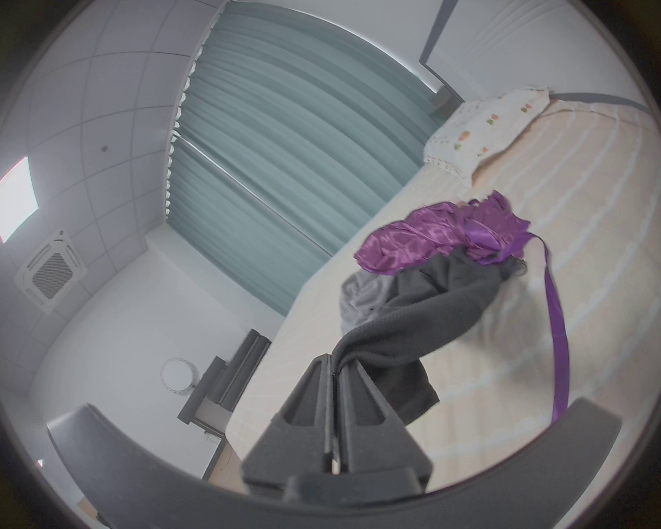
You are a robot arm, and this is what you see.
Seen from the camera, which is farther off, the spot at pixel x=216, y=253 or the spot at pixel x=379, y=141?
spot at pixel x=216, y=253
Seen from the camera, which is farther off, the spot at pixel x=484, y=343 or the spot at pixel x=301, y=145?
spot at pixel x=301, y=145
I'd like the distance from the camera to the spot at pixel x=189, y=402. Measure in feet. A rough figure will do. Digits only.
5
What depth does the camera see the spot at pixel x=307, y=300 at? Measure in feet. A rough figure will do. Digits only.
4
what is distance of the spot at pixel x=299, y=142 to the camera
Measure in feet. A rough figure will do. Digits only.
4
How far apart are the spot at pixel x=216, y=253 and the spot at pixel x=307, y=300 in real space, point to point? Measure in feet. A rough figure will do. Digits only.
7
